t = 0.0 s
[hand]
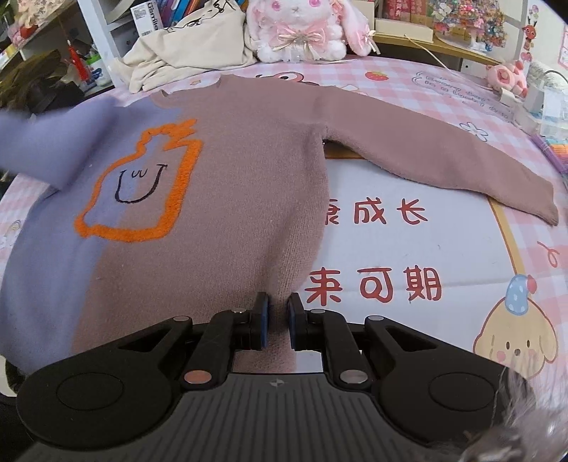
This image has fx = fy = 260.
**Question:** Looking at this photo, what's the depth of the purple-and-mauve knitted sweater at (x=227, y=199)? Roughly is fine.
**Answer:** 196 millimeters

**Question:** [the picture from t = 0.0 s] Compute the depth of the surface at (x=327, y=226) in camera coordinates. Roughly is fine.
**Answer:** 196 millimeters

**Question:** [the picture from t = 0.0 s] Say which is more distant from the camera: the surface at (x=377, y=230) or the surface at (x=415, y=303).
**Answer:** The surface at (x=377, y=230)

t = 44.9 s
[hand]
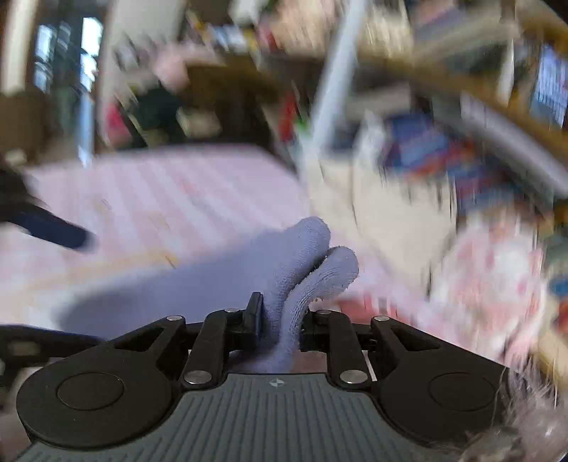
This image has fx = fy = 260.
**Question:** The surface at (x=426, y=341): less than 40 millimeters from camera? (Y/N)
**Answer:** N

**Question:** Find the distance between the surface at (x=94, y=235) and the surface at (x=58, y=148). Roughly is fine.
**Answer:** 3173 millimeters

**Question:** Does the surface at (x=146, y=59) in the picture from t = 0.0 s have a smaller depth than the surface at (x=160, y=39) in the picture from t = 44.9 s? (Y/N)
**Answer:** Y

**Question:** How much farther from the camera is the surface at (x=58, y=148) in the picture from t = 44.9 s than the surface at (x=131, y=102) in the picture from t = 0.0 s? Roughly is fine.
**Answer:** 1808 millimeters

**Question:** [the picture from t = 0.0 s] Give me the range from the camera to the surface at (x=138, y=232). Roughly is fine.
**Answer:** 189 millimeters

